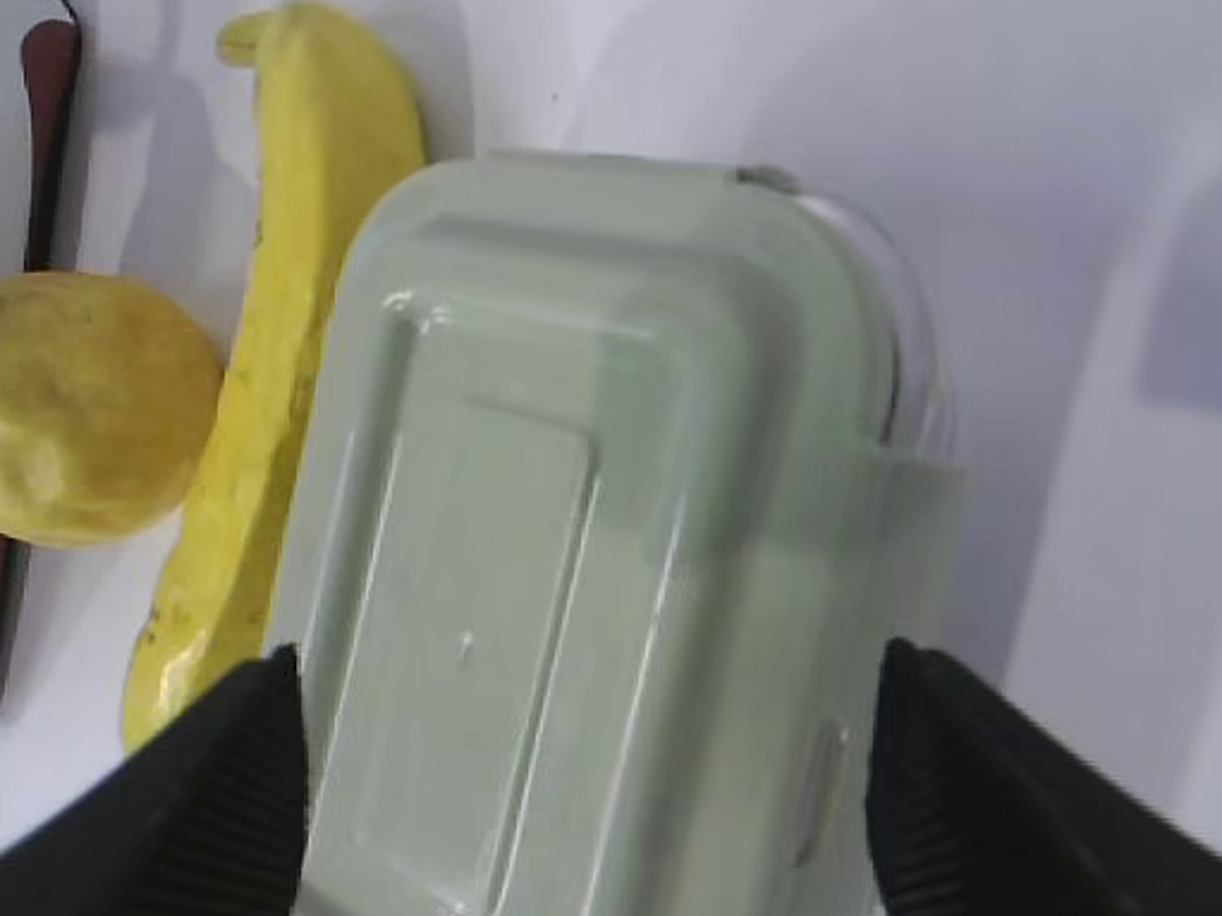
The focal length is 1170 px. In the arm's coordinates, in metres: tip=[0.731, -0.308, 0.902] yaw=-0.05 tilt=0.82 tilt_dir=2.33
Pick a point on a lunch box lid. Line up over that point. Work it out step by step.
Lunch box lid: at (589, 596)
Where the gripper would land: (735, 702)
Error right in the picture ≈ -0.021 m
Error up in the picture ≈ 0.014 m
Picture right, in the arm's axes = (cos(yaw), sin(yaw)) = (cos(-0.05), sin(-0.05)) = (0.999, -0.050)
Picture up, in the arm's axes = (-sin(yaw), cos(yaw)) = (0.050, 0.999)
Move = error right · picture right + error up · picture up = -0.021 · (0.999, -0.050) + 0.014 · (0.050, 0.999) = (-0.020, 0.015) m
Target = tip + move = (0.731, -0.308) + (-0.020, 0.015) = (0.711, -0.293) m
Distance to move = √((-0.020)² + 0.015²) = 0.025 m
Lined up already (within 0.02 m)? 0.025 ≥ 0.02, so no
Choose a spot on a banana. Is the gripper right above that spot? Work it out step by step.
Banana: at (266, 405)
Where the gripper would land: (735, 702)
Error right in the picture ≈ -0.125 m
Error up in the picture ≈ 0.054 m
Picture right, in the arm's axes = (cos(yaw), sin(yaw)) = (cos(-0.05), sin(-0.05)) = (0.999, -0.050)
Picture up, in the arm's axes = (-sin(yaw), cos(yaw)) = (0.050, 0.999)
Move = error right · picture right + error up · picture up = -0.125 · (0.999, -0.050) + 0.054 · (0.050, 0.999) = (-0.122, 0.060) m
Target = tip + move = (0.731, -0.308) + (-0.122, 0.060) = (0.609, -0.248) m
Distance to move = √((-0.122)² + 0.060²) = 0.136 m
Lined up (within 0.02 m)? 0.136 ≥ 0.02, so no
